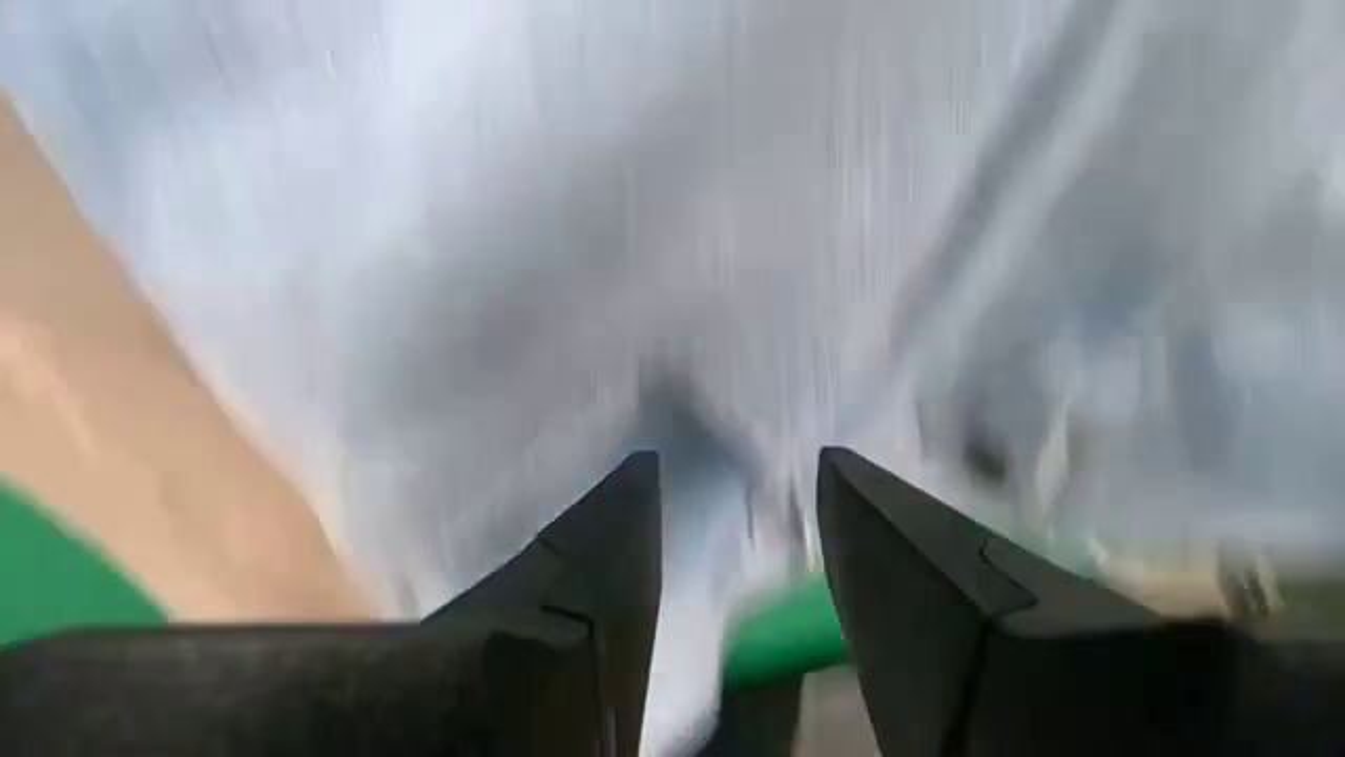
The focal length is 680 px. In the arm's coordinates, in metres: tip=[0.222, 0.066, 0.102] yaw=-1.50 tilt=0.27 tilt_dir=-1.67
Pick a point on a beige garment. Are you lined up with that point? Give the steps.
Beige garment: pixel (122, 448)
Going straight down, the gripper lands at: (615, 299)
Gap right in the image: about -0.133 m
Gap up in the image: about -0.026 m
Image right, in the arm's axes = (cos(yaw), sin(yaw)) = (cos(-1.50), sin(-1.50)) = (0.071, -0.997)
Image up, in the arm's axes = (-sin(yaw), cos(yaw)) = (0.997, 0.071)
Move = gap right * image right + gap up * image up = -0.133 * (0.071, -0.997) + (-0.026) * (0.997, 0.071) = (-0.035, 0.131) m
Goal = tip + move = (0.222, 0.066) + (-0.035, 0.131) = (0.187, 0.197) m
Length of the move = sqrt((-0.035)^2 + 0.131^2) = 0.136 m
Lined up (within 0.02 m)? 0.136 >= 0.02, so no
